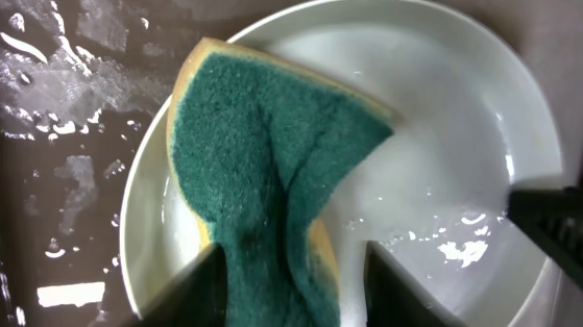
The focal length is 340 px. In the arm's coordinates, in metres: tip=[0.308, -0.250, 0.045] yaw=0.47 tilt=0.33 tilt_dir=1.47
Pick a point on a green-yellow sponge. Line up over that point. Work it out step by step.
Green-yellow sponge: pixel (275, 175)
Going straight down, the gripper lands at: (280, 226)
Gap right in the image ≈ -0.001 m
Gap up in the image ≈ 0.017 m
Image right, in the arm's axes = (cos(yaw), sin(yaw)) = (cos(0.47), sin(0.47)) = (0.892, 0.453)
Image up, in the arm's axes = (-sin(yaw), cos(yaw)) = (-0.453, 0.892)
Move = gap right × image right + gap up × image up = -0.001 × (0.892, 0.453) + 0.017 × (-0.453, 0.892) = (-0.009, 0.015) m
New position = tip + move = (0.308, -0.250) + (-0.009, 0.015) = (0.299, -0.235) m
Length of the move = √((-0.009)² + 0.015²) = 0.017 m
Lined up already (within 0.02 m)? 0.017 < 0.02, so yes
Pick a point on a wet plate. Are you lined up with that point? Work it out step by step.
Wet plate: pixel (462, 129)
Going straight down, the gripper lands at: (280, 226)
Gap right in the image ≈ 0.091 m
Gap up in the image ≈ 0.029 m
Image right, in the arm's axes = (cos(yaw), sin(yaw)) = (cos(0.47), sin(0.47)) = (0.892, 0.453)
Image up, in the arm's axes = (-sin(yaw), cos(yaw)) = (-0.453, 0.892)
Move = gap right × image right + gap up × image up = 0.091 × (0.892, 0.453) + 0.029 × (-0.453, 0.892) = (0.068, 0.067) m
New position = tip + move = (0.308, -0.250) + (0.068, 0.067) = (0.376, -0.183) m
Length of the move = √(0.068² + 0.067²) = 0.095 m
Lined up (within 0.02 m)? 0.095 ≥ 0.02, so no
